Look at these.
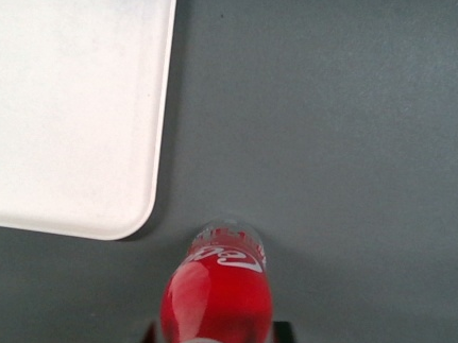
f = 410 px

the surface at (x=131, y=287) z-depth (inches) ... 11.5
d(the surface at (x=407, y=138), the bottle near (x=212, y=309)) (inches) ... 8.0
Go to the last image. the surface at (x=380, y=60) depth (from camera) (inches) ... 11.2
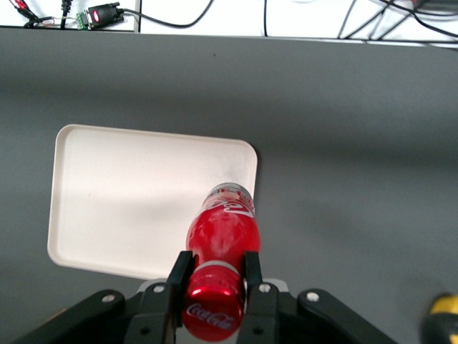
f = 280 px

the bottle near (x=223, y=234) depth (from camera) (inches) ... 6.2
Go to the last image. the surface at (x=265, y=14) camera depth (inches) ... 19.3
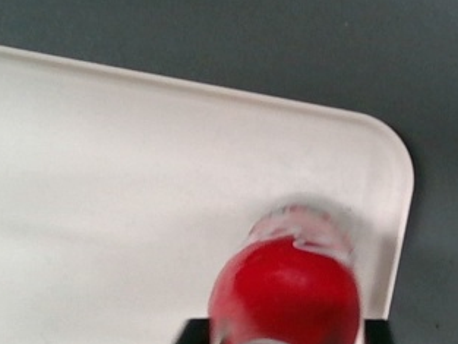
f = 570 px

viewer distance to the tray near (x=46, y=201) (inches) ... 13.0
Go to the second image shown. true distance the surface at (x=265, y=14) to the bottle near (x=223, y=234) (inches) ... 18.3
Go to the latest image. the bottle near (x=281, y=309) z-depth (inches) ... 6.2
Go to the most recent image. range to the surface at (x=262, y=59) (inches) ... 12.1
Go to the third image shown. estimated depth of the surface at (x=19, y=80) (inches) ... 13.0
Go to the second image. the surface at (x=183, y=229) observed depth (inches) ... 19.8
